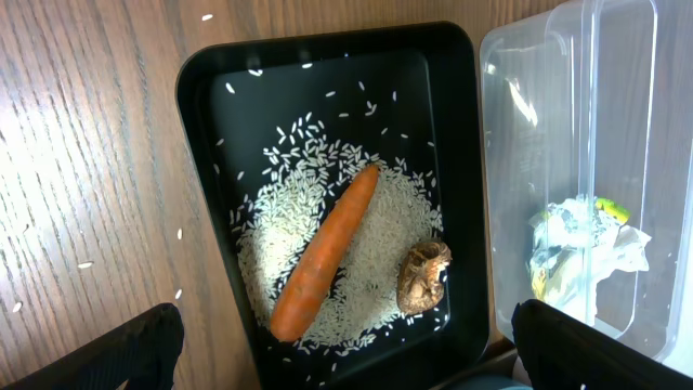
Measure the width of the carrot from the image. (Unit: cm)
2.4 cm

Next: overall length of the carrot. (Unit: cm)
13.2 cm

Please compute the straight-line distance between the carrot at <304, 293> and the black tray at <413, 60>. (Unit: cm)
18.3 cm

How far does the carrot lie from the point of view of this shot in cm?
23.3 cm

